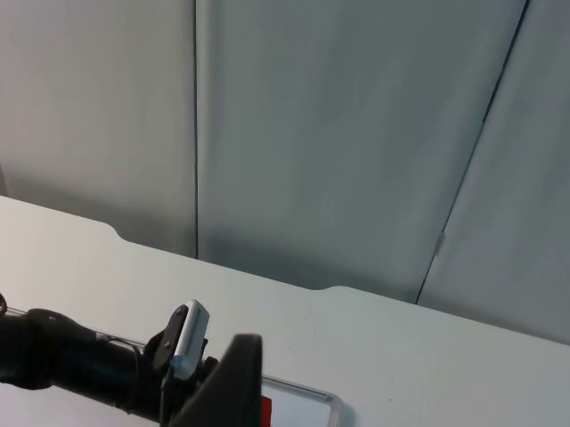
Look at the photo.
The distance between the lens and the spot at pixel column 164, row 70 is 795 mm.
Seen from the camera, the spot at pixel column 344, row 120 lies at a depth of 753 mm.
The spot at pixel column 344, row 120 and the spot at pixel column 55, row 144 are 520 mm apart.
